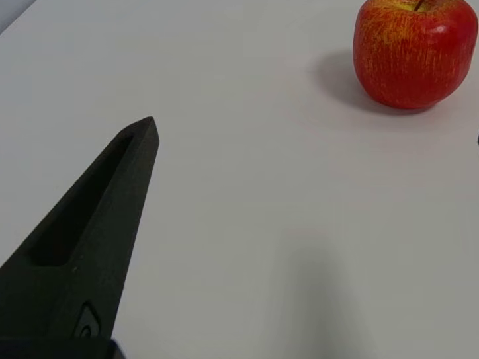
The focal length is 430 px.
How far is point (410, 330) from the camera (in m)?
0.180
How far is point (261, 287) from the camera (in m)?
0.195
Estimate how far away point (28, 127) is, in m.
0.277
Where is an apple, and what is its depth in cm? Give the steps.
Position in the image: (416, 20)
Opposite edges: (353, 41), (472, 52)
Span in the image = √((472 − 353)² + (52 − 41)²) = 120 px
Actual span ≈ 7.3 cm
Depth = focal length × actual span / span in the image = 430 × 7.3 / 120 = 26.2 cm
